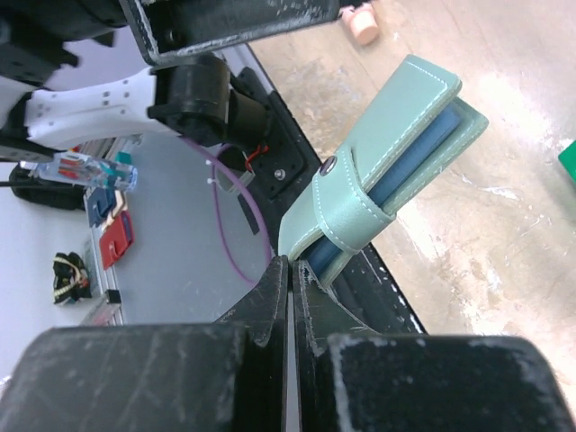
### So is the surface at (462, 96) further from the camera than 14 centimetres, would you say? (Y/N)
Y

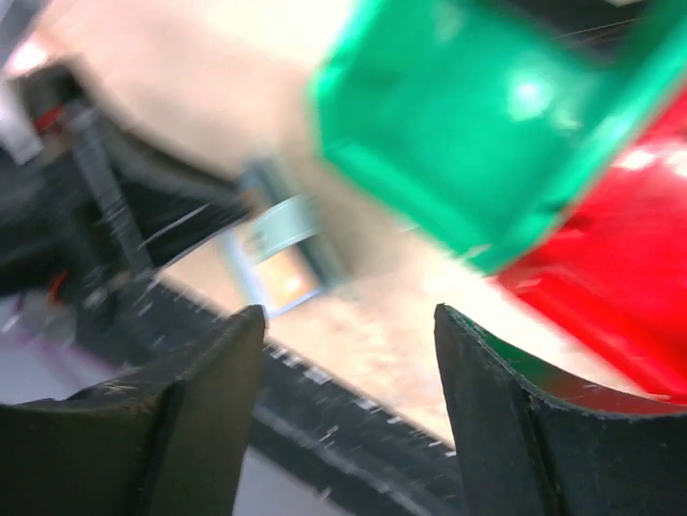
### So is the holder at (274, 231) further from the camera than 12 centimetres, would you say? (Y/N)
Y

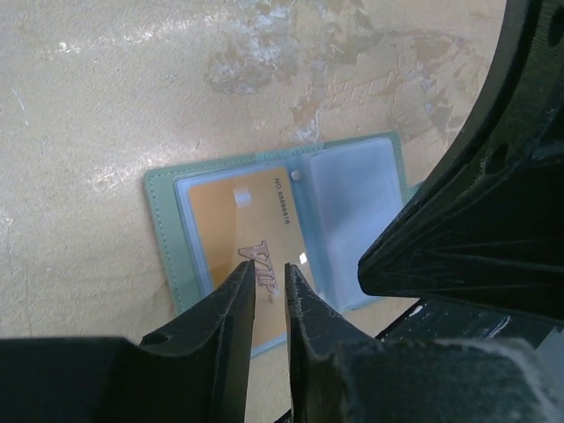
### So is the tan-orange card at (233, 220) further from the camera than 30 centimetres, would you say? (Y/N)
N

